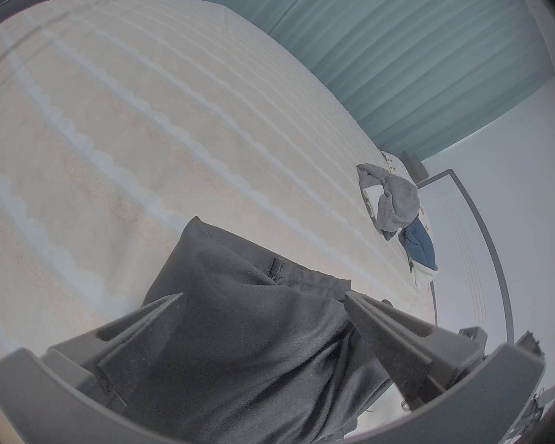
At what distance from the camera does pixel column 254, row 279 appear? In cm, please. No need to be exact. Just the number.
14
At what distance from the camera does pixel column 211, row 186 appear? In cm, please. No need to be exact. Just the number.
16
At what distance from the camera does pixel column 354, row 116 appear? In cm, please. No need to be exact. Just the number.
122
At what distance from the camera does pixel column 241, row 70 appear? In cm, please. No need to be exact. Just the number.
29
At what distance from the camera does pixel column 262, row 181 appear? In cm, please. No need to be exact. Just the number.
21
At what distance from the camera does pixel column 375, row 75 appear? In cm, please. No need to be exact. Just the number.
93
